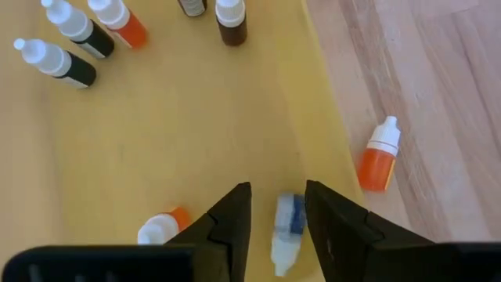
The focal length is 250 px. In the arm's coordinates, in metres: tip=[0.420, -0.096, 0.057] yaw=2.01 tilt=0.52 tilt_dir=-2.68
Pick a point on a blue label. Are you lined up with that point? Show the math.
Blue label: at (299, 213)
Where the gripper would land: (269, 187)
Offset right in the picture ≈ 0.015 m
Offset up in the picture ≈ -0.015 m
Picture right, in the arm's axes = (cos(yaw), sin(yaw)) = (cos(2.01), sin(2.01)) = (-0.425, 0.905)
Picture up, in the arm's axes = (-sin(yaw), cos(yaw)) = (-0.905, -0.425)
Move = offset right × picture right + offset up × picture up = 0.015 × (-0.425, 0.905) + (-0.015) × (-0.905, -0.425) = (0.007, 0.020) m
Goal = tip + move = (0.420, -0.096) + (0.007, 0.020) = (0.427, -0.076) m
Length of the move = √(0.007² + 0.020²) = 0.021 m
Lined up (within 0.02 m)? 0.021 ≥ 0.02, so no
